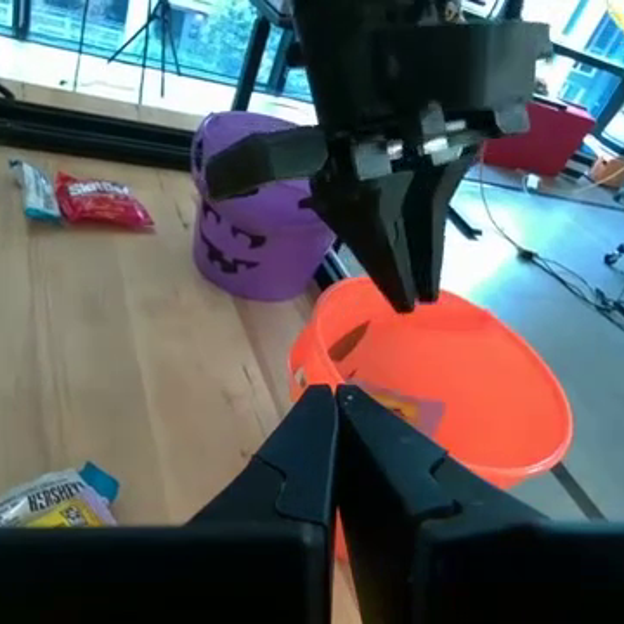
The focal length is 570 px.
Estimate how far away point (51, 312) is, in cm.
39.6
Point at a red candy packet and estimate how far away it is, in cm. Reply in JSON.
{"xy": [96, 200], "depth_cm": 50.2}
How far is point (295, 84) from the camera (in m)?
3.606
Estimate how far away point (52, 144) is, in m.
0.572
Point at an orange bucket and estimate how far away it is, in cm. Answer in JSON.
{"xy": [439, 361], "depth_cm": 36.8}
